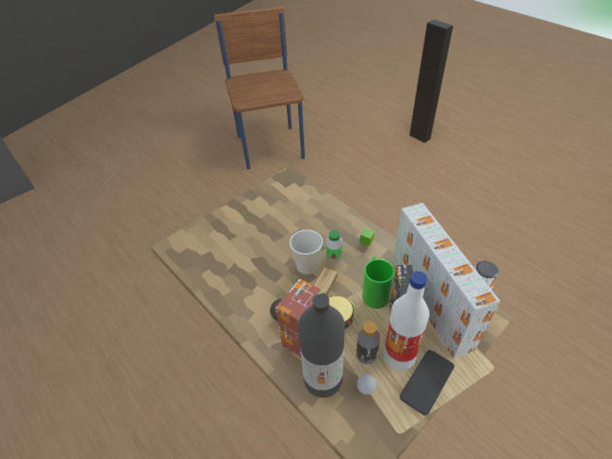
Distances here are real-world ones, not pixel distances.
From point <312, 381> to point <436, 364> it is 297 mm.
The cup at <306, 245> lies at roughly 1179 mm from the camera.
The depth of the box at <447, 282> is 911 mm.
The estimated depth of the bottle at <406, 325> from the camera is 834 mm.
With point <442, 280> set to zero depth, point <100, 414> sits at 868 mm.
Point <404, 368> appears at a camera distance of 963 mm.
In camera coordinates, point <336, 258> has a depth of 1182 mm.
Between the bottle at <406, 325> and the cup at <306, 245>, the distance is 424 mm.
